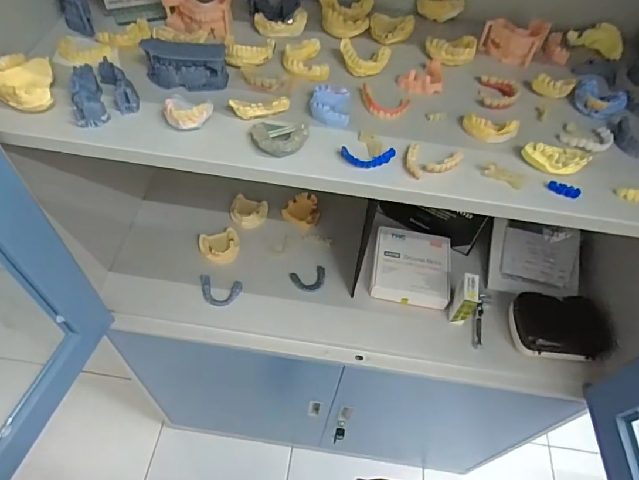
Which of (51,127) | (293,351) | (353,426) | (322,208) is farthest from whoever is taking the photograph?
(353,426)

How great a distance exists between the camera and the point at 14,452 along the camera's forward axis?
62.1 centimetres

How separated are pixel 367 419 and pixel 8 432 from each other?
1.005 m

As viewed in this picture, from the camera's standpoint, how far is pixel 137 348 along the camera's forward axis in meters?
1.275

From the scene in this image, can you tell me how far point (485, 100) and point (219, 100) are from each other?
1.018ft

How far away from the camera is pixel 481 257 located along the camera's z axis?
34.31 inches

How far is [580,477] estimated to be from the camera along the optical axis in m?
1.248

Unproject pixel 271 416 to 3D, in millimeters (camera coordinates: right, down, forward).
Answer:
(-149, 550, 1416)

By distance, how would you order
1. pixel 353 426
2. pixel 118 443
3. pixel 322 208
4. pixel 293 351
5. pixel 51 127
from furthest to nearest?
1. pixel 353 426
2. pixel 118 443
3. pixel 322 208
4. pixel 293 351
5. pixel 51 127

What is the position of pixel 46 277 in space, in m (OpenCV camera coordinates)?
(-0.365, 0.050, 0.607)

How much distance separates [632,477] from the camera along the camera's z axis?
0.635m

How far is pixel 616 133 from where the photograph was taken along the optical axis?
0.523 m

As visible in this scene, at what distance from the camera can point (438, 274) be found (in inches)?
32.25

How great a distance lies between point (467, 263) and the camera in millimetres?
879

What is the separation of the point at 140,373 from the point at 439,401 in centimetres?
84.9

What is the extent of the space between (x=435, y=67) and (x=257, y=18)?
0.778 feet

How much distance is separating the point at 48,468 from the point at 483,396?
1.097 meters

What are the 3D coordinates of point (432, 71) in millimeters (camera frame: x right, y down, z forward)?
(142, -211, 568)

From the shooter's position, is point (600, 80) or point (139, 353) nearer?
point (600, 80)

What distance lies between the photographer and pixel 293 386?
142.7 centimetres

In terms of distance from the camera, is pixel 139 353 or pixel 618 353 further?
pixel 139 353

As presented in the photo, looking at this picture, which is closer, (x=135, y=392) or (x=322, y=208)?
(x=322, y=208)

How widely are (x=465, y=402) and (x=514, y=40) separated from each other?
0.954m
